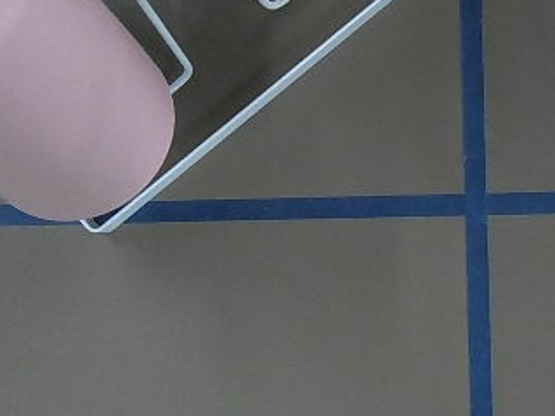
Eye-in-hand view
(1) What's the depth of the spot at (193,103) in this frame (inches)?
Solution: 14.7
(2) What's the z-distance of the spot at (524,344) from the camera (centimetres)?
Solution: 34.9
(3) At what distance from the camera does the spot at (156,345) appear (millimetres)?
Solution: 372
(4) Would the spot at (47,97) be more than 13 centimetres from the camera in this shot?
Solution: Yes.
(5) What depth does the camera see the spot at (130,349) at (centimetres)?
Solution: 37.4
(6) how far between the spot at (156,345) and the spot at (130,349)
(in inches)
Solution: 0.5
